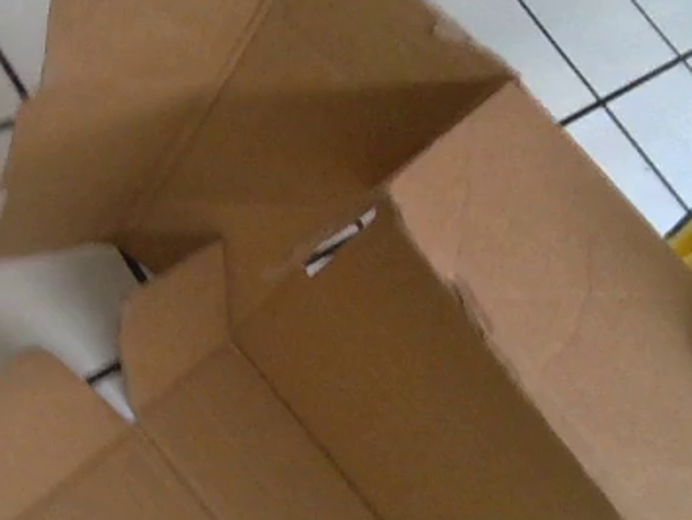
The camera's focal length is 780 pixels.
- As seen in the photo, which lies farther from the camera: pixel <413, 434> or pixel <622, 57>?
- Pixel <622, 57>
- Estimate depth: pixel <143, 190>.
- 9.6 inches
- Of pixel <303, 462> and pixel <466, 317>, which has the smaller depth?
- Pixel <466, 317>
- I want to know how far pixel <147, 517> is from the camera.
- 9.4 inches
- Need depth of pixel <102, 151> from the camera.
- 8.3 inches
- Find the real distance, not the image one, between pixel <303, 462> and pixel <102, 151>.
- 5.2 inches
